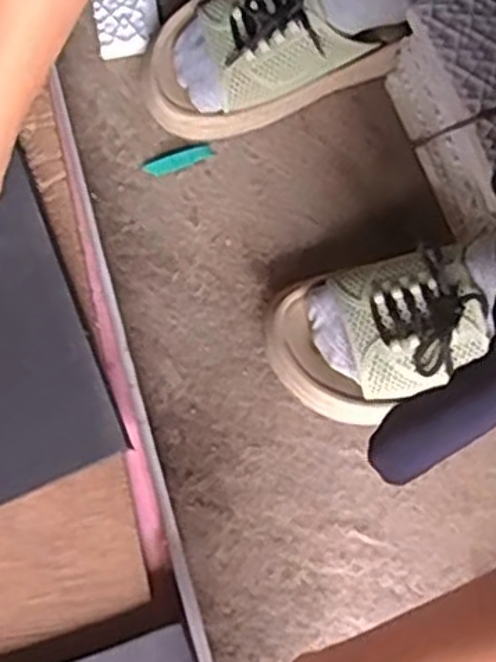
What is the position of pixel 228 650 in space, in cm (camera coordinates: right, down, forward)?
(-1.3, 21.0, 56.3)

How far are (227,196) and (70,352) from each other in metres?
0.185

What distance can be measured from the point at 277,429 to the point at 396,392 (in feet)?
0.288

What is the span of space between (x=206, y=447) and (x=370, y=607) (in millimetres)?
151

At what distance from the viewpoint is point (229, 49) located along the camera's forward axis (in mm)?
581

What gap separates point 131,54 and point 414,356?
12.13 inches

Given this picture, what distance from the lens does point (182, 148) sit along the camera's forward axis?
2.027 ft

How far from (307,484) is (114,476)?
0.143 metres

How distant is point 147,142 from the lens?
0.624 m

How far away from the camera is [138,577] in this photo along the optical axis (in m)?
0.502

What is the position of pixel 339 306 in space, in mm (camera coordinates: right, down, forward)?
(60, -16, 556)

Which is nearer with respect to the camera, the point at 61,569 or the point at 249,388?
the point at 61,569

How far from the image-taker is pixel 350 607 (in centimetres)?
57.3

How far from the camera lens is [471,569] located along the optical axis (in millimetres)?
582

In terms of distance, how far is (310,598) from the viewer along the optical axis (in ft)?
1.878

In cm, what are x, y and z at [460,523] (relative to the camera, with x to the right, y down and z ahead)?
(14.3, 12.9, 58.5)

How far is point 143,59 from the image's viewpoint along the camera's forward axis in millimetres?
621

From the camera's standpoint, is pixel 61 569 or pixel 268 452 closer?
pixel 61 569

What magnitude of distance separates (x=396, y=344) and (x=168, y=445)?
0.168m

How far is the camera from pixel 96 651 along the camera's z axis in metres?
0.479

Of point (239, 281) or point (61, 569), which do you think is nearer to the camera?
point (61, 569)
